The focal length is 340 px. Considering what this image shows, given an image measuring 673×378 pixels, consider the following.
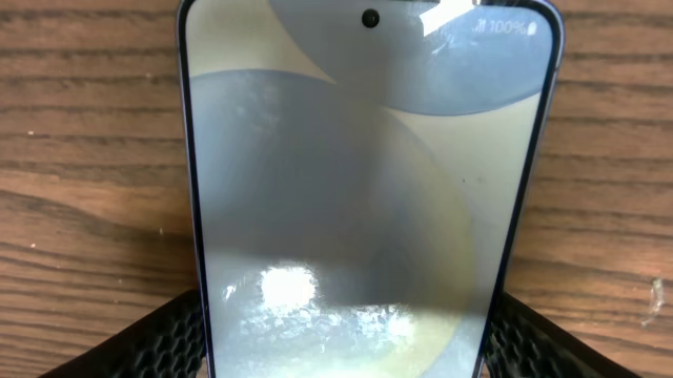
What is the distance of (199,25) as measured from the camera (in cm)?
6.7

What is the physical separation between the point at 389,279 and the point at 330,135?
0.04m

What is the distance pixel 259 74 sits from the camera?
0.07 metres

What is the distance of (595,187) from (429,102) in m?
0.05

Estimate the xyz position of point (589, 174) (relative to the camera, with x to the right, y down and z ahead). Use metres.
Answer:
(0.062, -0.004, 0.084)

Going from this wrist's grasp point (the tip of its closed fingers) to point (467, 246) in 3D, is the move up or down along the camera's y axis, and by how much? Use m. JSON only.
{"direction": "up", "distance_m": 0.020}

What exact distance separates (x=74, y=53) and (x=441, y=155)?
3.30 inches

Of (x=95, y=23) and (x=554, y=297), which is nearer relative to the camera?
(x=95, y=23)

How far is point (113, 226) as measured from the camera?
8.9cm

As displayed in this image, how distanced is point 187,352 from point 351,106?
0.07 metres

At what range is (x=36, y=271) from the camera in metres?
0.09

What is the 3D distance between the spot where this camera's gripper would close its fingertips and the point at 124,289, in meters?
0.06

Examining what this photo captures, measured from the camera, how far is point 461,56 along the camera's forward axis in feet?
0.22

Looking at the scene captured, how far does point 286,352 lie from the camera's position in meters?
0.09

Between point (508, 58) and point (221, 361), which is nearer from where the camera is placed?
point (508, 58)

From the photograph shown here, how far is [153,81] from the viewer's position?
7.7cm

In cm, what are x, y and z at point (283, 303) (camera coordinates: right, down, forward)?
(-1.4, 2.9, 8.7)

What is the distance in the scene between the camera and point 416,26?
0.214 ft

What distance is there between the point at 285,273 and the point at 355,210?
2.4 centimetres

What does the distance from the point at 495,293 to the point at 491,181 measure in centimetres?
3.0

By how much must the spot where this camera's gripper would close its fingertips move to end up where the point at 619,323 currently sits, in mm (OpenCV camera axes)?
(84, 6, 4)

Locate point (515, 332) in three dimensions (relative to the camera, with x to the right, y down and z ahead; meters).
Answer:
(0.040, 0.032, 0.076)

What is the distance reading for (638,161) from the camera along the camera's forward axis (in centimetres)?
8.3

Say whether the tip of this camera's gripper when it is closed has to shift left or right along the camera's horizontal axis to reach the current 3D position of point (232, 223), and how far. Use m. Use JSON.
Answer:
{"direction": "left", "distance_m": 0.024}
